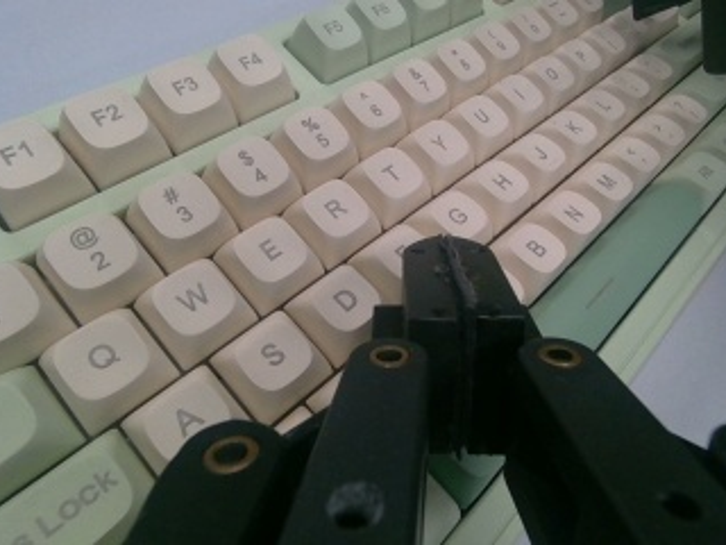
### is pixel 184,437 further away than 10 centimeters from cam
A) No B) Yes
A

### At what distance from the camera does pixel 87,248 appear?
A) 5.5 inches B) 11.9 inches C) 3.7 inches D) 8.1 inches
C

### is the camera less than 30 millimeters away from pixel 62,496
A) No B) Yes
A

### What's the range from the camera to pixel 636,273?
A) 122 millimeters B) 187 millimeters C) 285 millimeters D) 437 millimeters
A

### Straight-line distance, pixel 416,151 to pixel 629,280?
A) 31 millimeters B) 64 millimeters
B

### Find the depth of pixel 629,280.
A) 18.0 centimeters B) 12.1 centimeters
B

